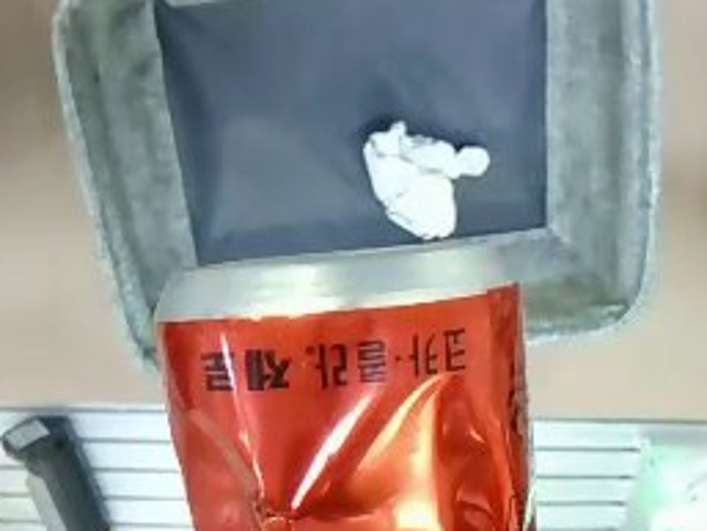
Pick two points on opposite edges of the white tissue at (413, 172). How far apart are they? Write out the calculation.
Physical span ≈ 5.4 cm
Opposite edges: (364, 146), (451, 193)
Span in pixels = sqrt((451 - 364)^2 + (193 - 146)^2) = 99 px
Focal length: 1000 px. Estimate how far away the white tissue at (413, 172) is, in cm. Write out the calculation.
Depth = focal length * physical span / span in pixels = 1000 * 5.4 / 99 = 54.5 cm
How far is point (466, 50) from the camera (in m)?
0.516
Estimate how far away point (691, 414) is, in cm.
67.9
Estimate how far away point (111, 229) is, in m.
0.513
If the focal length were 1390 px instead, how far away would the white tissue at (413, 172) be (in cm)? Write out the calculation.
Depth = focal length * physical span / span in pixels = 1390 * 5.4 / 99 = 75.8 cm
